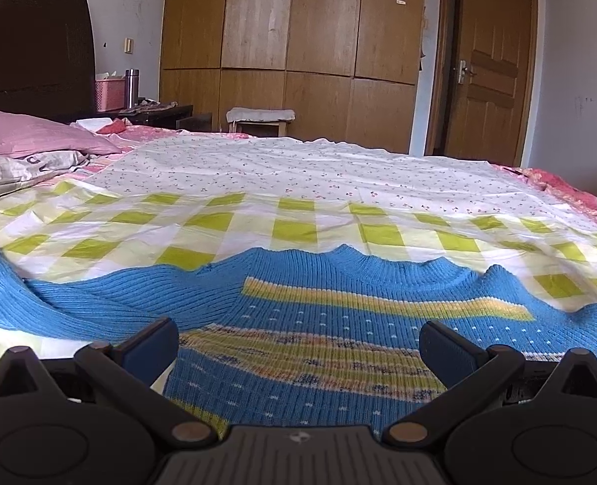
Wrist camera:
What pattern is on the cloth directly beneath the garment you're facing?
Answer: It has a checked pattern of yellow-green and white.
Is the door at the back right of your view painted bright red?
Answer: No, it's brown.
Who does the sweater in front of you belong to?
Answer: I can't tell from the photo who owns the sweater.
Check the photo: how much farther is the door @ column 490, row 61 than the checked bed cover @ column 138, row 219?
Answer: ~1.878 m.
